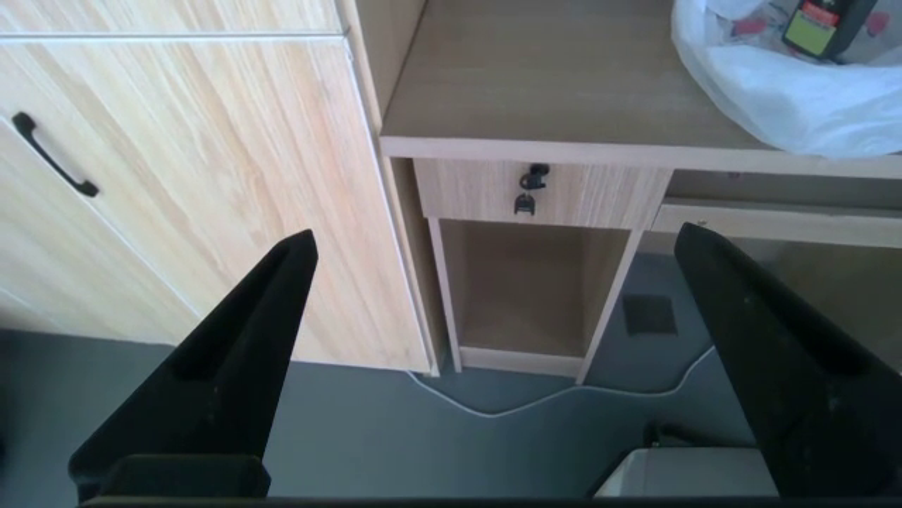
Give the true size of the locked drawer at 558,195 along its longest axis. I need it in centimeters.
29.7

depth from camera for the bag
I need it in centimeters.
44.7

